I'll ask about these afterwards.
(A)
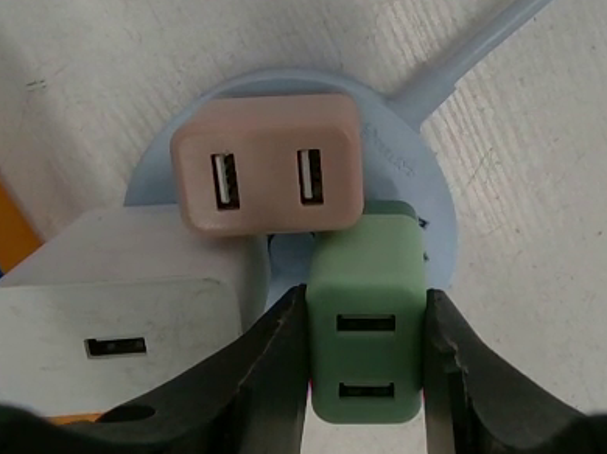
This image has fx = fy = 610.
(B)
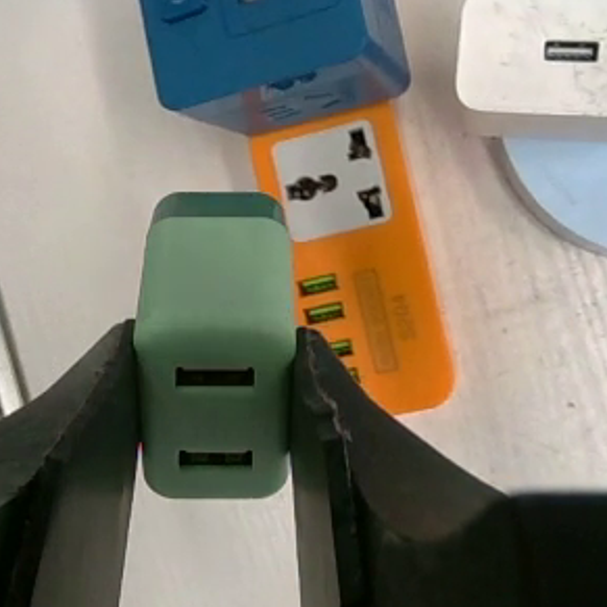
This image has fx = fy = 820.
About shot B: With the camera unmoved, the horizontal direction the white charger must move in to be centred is left.
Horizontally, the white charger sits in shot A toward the left.
